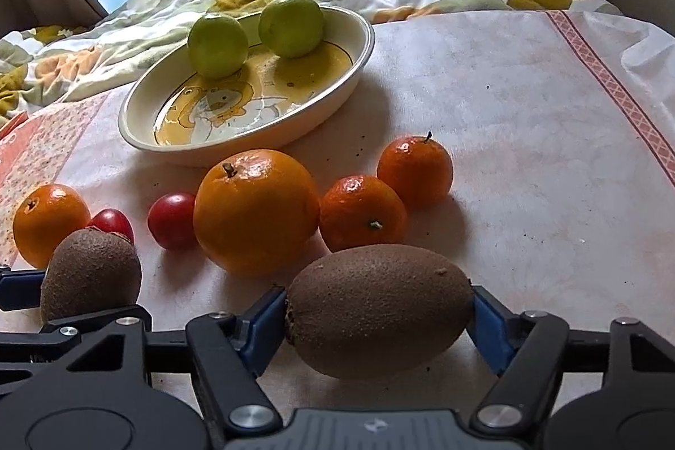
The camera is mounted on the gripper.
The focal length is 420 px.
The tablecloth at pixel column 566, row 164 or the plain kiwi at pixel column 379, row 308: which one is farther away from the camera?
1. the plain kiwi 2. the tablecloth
2.
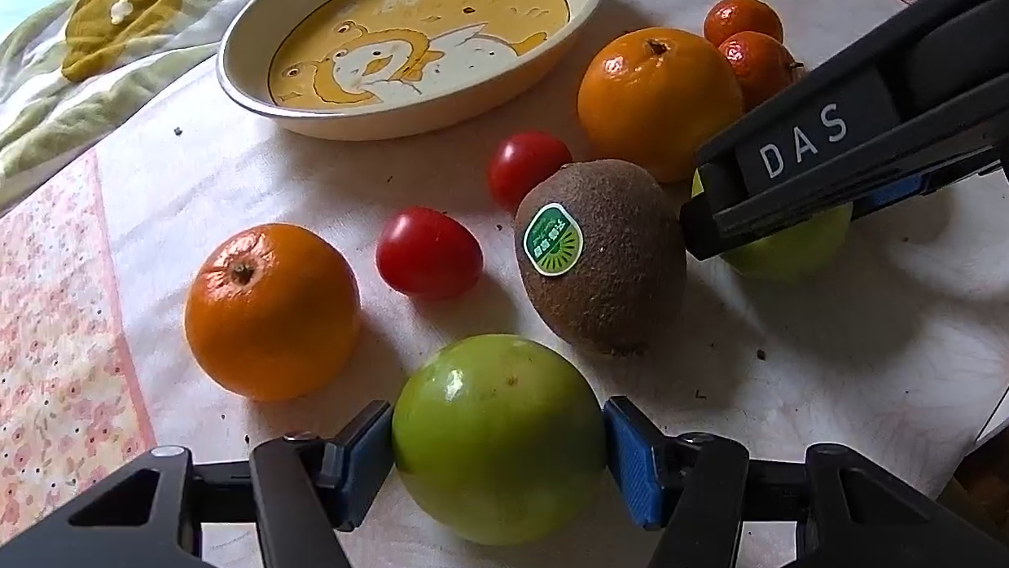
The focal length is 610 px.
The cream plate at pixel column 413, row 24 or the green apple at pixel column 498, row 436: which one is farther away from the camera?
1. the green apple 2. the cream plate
2.
